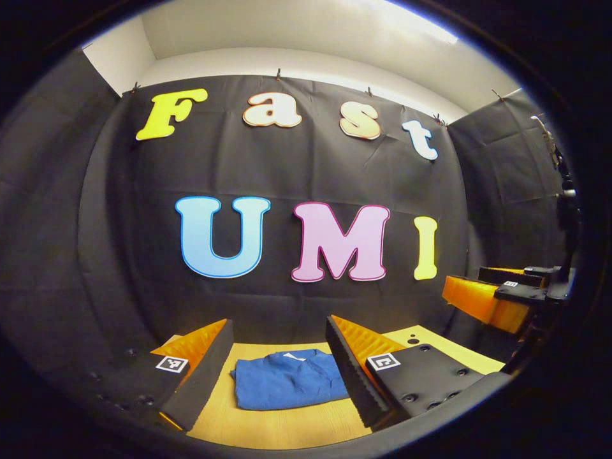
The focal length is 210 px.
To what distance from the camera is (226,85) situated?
63.9 centimetres

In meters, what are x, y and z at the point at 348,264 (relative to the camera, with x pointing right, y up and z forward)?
(0.159, -0.144, 0.733)

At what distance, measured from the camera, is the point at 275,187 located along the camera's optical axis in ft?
2.26

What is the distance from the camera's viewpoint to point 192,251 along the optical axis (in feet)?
2.06

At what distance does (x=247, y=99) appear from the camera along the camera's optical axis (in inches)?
26.00

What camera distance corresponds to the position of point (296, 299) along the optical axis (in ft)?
2.31

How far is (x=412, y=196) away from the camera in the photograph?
30.78 inches

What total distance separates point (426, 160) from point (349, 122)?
42.0cm

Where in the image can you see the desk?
(277, 427)

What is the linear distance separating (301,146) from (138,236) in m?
0.74

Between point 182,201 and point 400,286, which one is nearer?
point 182,201

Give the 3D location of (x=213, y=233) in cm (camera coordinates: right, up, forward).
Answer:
(-31.5, -1.5, 64.7)

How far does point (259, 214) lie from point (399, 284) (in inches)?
25.66

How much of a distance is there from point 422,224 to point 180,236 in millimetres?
967

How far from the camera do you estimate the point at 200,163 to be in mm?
630

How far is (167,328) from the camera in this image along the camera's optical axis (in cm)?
61.7

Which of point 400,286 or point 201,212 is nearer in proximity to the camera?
point 201,212

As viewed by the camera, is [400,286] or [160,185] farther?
[400,286]
